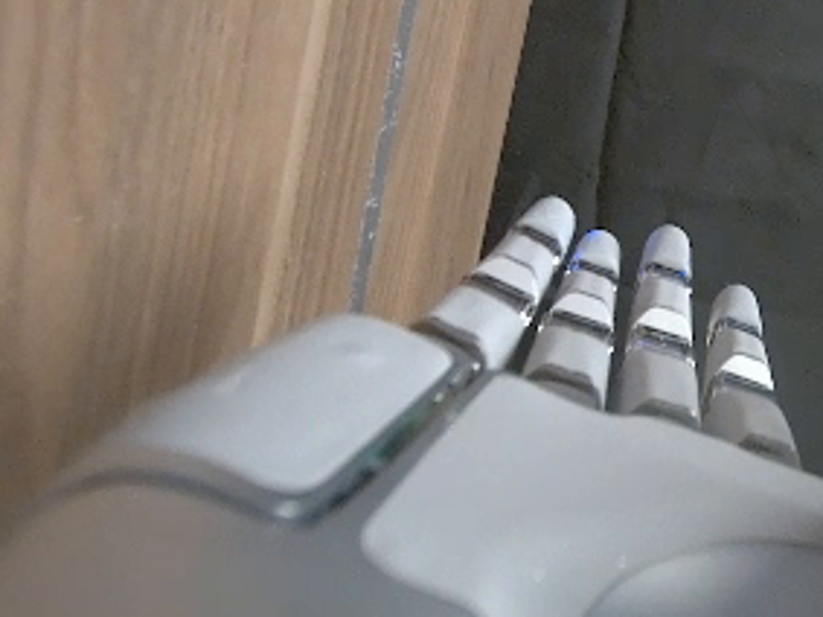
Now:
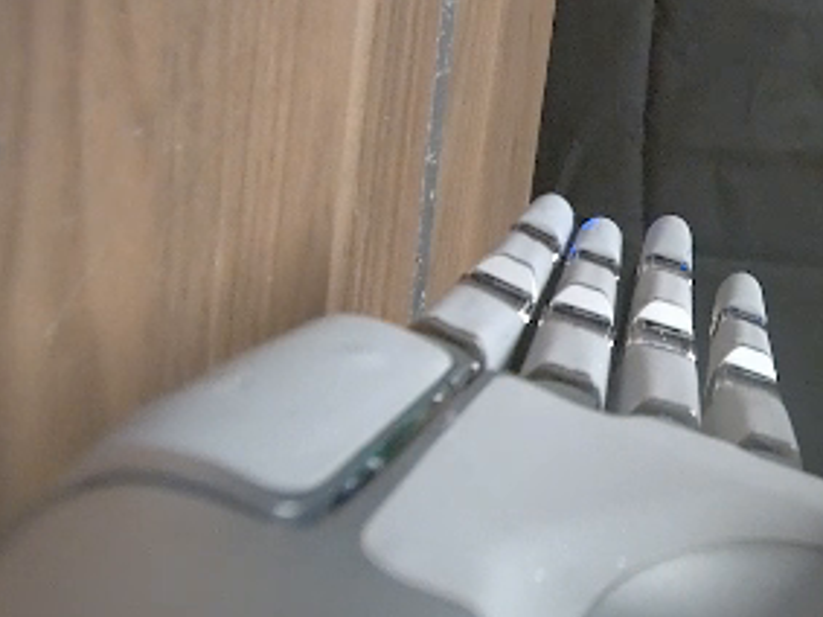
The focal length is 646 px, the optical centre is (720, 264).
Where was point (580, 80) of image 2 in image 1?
[542, 117]
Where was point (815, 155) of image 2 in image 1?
[763, 204]
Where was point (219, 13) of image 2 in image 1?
[160, 113]
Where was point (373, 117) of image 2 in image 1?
[311, 176]
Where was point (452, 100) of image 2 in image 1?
[398, 149]
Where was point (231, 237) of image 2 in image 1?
[159, 294]
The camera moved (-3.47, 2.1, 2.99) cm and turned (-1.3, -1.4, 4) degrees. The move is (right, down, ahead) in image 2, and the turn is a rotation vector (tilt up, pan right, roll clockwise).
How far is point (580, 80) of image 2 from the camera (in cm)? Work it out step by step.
Same point in image 1: (542, 117)
Lens distortion: small, but non-square pixels can throw off triangulation
Estimated depth: about 54.6 cm
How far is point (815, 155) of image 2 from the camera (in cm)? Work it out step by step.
Same point in image 1: (763, 204)
Lens distortion: small, but non-square pixels can throw off triangulation
Estimated depth: about 57.9 cm
